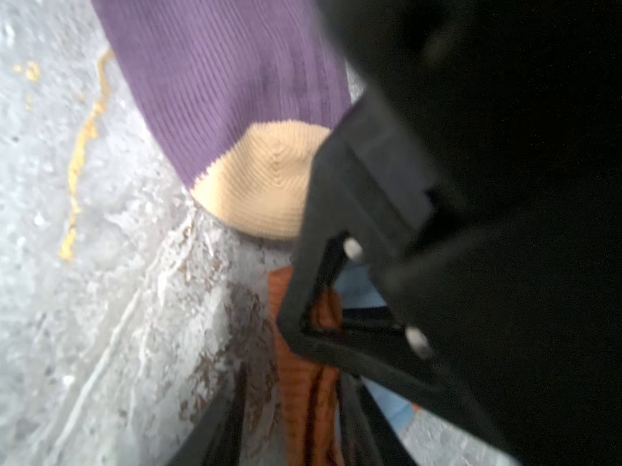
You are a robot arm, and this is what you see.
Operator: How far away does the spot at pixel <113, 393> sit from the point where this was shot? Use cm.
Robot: Looks like 7.9 centimetres.
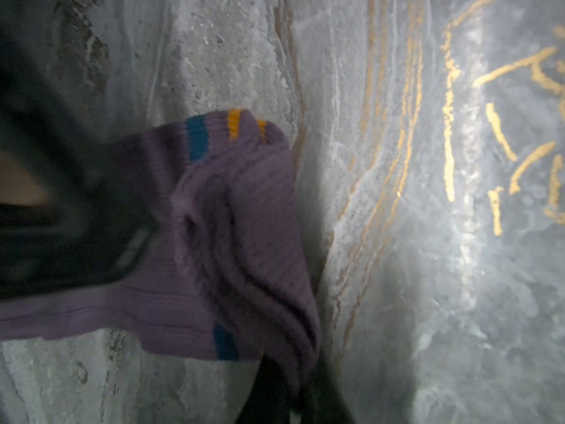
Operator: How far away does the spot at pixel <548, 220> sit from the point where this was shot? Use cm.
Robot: Looks like 6.8 centimetres.
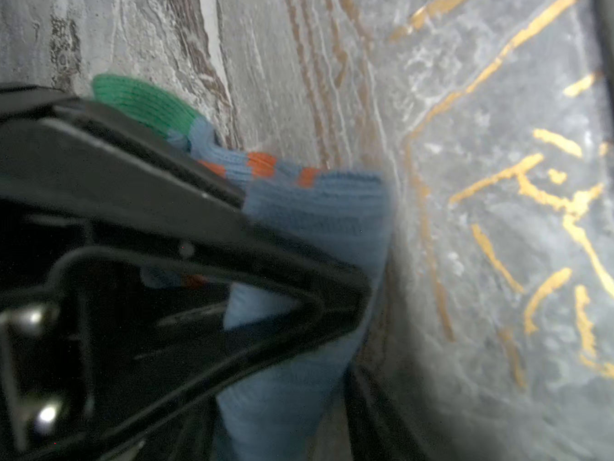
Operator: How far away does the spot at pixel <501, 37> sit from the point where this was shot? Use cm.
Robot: Looks like 7.2 centimetres.
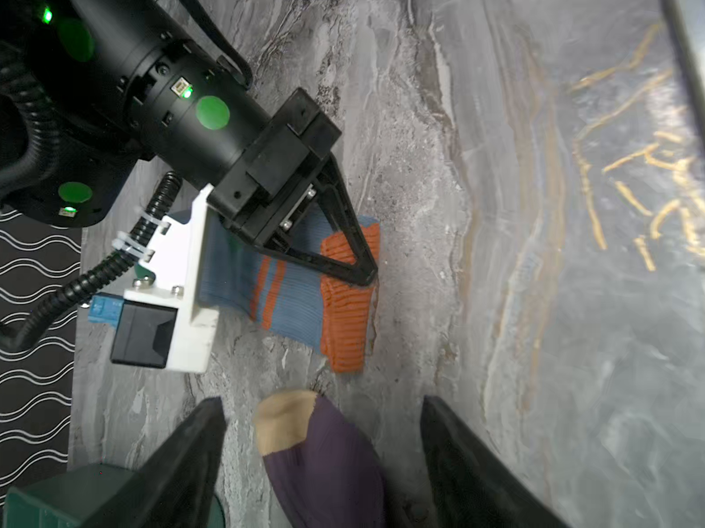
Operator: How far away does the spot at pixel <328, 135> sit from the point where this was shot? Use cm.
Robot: Looks like 14.2 centimetres.
